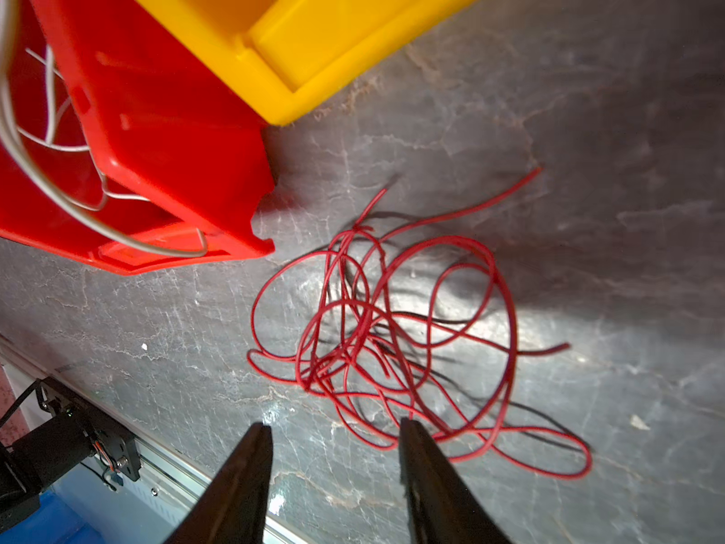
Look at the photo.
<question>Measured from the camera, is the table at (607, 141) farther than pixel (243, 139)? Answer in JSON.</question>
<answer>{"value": false}</answer>
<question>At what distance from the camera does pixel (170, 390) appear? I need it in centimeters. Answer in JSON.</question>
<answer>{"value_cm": 26.2}</answer>
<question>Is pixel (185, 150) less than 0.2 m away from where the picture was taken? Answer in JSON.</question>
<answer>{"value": true}</answer>
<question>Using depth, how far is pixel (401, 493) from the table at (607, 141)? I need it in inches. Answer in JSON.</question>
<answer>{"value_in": 7.4}</answer>
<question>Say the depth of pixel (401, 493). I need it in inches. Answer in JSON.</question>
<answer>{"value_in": 7.4}</answer>
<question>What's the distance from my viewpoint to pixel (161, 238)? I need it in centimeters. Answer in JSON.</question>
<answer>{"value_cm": 13.2}</answer>
